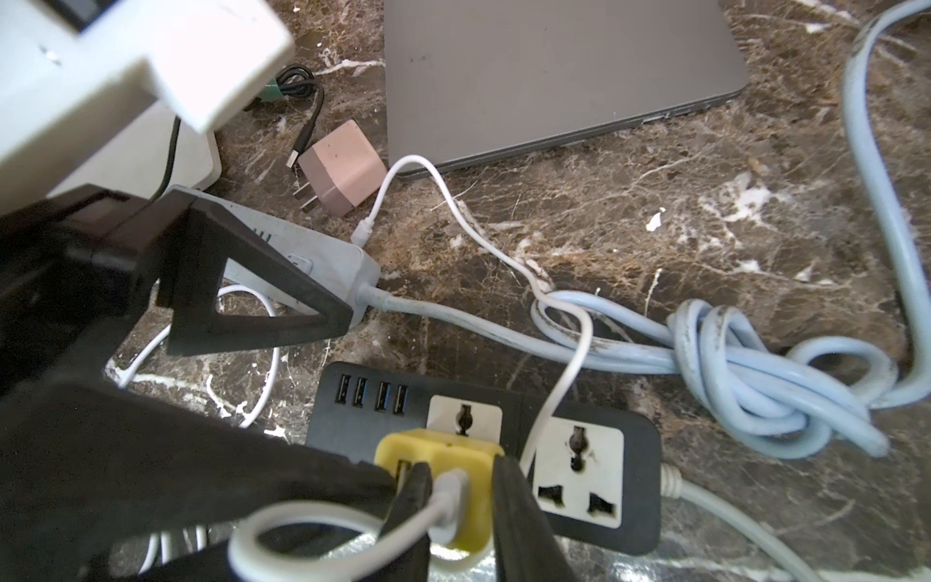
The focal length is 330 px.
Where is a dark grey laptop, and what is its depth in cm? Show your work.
Location: (512, 77)
Endpoints: (387, 85), (745, 85)
Apparent span = 745 - 387 = 358 px
True span ≈ 21.8 cm
Distance = focal length · true span / apparent span = 330 · 21.8 / 358 = 20.1 cm
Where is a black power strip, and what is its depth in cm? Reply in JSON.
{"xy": [370, 403], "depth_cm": 15.9}
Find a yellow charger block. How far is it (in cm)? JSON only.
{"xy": [447, 451], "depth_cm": 10.3}
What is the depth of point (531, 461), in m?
0.14
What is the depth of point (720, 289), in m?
0.17
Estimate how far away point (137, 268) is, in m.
0.09
